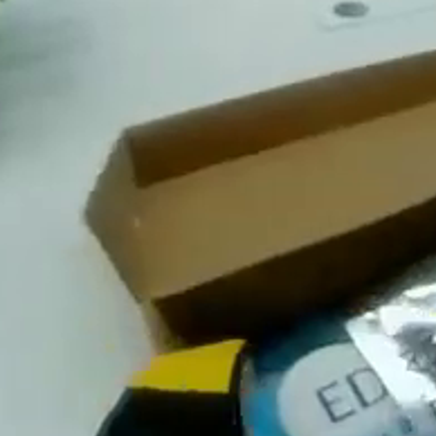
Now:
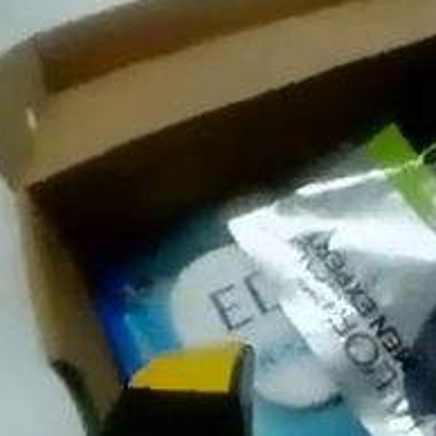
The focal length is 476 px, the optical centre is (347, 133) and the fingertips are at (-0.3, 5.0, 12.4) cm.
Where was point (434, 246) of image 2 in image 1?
out of view
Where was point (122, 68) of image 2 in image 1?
[216, 165]
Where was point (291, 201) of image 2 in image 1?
[397, 302]
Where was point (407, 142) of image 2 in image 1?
out of view
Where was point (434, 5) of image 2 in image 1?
out of view
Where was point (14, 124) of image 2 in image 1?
[127, 232]
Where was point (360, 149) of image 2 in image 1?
out of view
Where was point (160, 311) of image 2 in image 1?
[269, 406]
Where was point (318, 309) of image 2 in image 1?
[417, 399]
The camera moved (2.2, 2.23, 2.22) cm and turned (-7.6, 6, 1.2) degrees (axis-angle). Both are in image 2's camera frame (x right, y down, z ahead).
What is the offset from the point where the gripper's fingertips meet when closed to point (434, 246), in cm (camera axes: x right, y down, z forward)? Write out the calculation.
Same point in image 1: out of view, so can't triangulate
Estimated depth ≈ 17.5 cm
Right of the camera ≈ 3.3 cm
Down from the camera ≈ 4.3 cm
Offset = (right, down, depth) − fingertips = (3.3, 4.3, 17.5) − (-0.3, 5.0, 12.4) = (3.6, -0.7, 5.1) cm
If I closed now, would that point be between the fingertips? no
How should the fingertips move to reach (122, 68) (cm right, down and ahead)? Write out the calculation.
Same point in image 1: (216, 165)
Lens distortion: too large to triangulate
Estimated depth ≈ 26.9 cm
Right of the camera ≈ -13.9 cm
Down from the camera ≈ -4.0 cm
Offset = (right, down, depth) − fingertips = (-13.9, -4.0, 26.9) − (-0.3, 5.0, 12.4) = (-13.6, -9.0, 14.5) cm
If I closed now, would that point be between the fingertips? no
